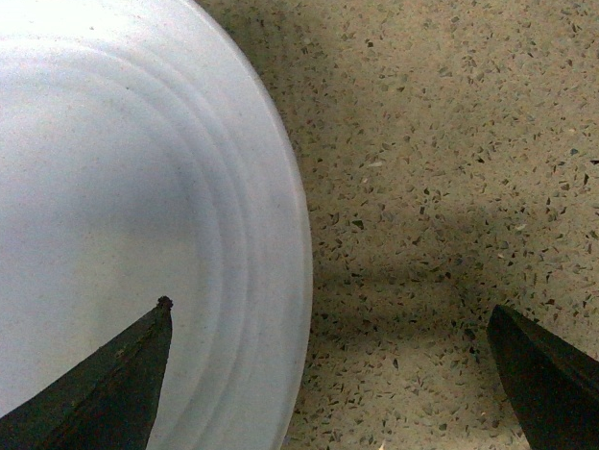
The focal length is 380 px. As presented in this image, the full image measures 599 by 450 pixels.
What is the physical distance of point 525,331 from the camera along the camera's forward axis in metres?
0.086

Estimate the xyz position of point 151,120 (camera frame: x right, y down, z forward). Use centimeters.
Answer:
(-4.9, -3.4, 12.5)

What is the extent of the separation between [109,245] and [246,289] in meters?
0.049

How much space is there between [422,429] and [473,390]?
1.9 cm

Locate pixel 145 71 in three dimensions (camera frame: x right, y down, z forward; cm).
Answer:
(-4.9, -4.9, 12.2)

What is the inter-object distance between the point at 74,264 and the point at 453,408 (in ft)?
0.415

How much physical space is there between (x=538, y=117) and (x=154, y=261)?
0.136 meters

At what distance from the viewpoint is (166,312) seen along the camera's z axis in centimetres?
9.5

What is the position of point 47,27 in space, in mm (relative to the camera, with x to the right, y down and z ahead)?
(-83, -65, 125)

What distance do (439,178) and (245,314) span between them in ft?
0.251

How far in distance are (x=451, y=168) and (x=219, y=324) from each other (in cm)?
9.0

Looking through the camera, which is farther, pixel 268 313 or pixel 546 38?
pixel 546 38

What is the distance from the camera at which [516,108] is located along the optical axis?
0.428ft

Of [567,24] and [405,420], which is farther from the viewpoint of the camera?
[567,24]

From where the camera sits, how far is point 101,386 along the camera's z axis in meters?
0.069

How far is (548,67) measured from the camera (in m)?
0.133

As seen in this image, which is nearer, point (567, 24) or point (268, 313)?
point (268, 313)

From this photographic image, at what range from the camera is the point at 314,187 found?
12.9cm

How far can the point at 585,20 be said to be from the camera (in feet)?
0.445

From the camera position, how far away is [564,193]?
12.4 centimetres

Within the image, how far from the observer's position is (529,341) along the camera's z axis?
0.084 m
